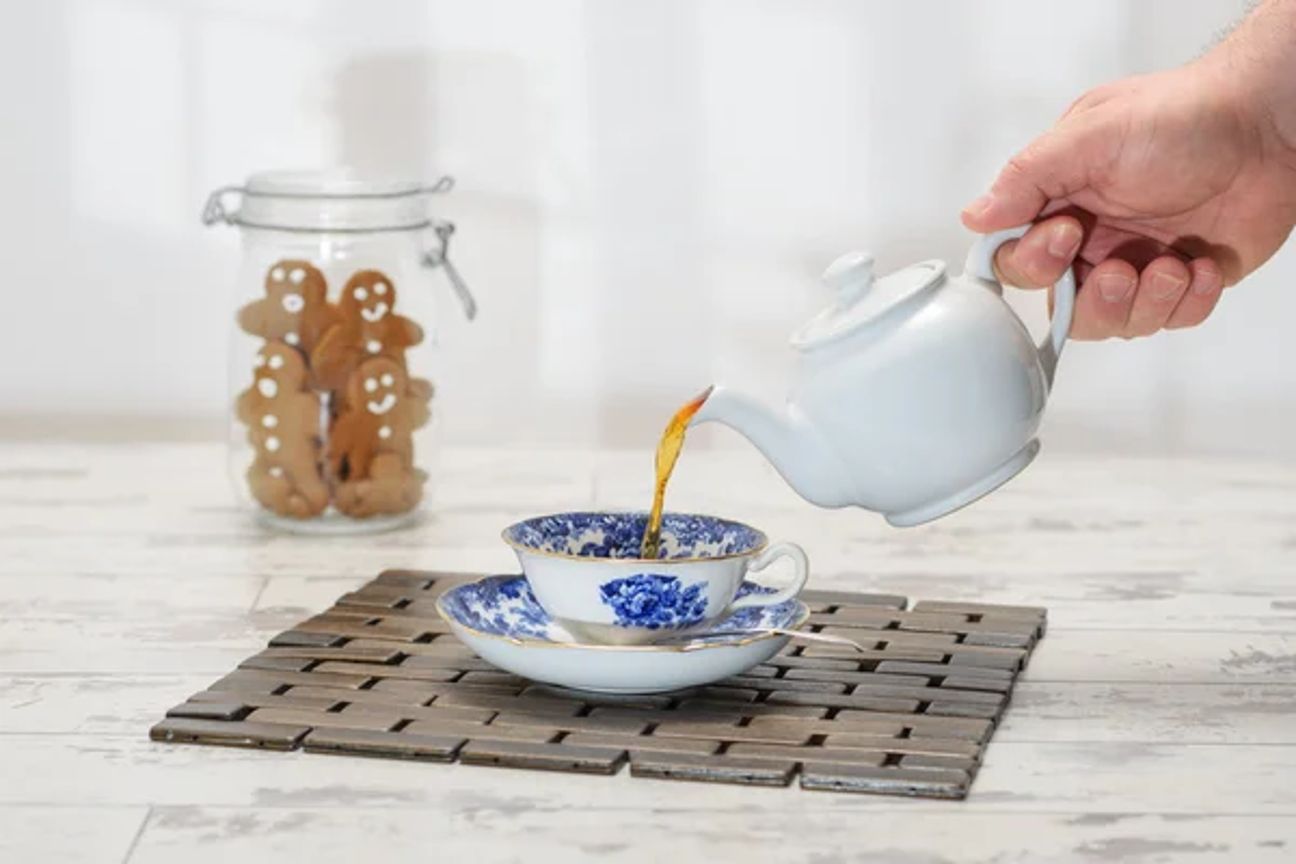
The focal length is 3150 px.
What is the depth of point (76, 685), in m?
1.247
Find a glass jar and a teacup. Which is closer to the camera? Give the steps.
Glass jar: pixel (333, 348), depth ≈ 155.7 cm
Teacup: pixel (640, 586), depth ≈ 120.2 cm
Compare the depths: 120.2 < 155.7
Closer: teacup
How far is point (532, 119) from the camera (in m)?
1.893
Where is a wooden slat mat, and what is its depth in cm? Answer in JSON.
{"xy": [683, 733], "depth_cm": 116.1}
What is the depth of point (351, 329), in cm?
156.3
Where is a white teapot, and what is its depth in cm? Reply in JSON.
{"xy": [908, 389], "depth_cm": 120.4}
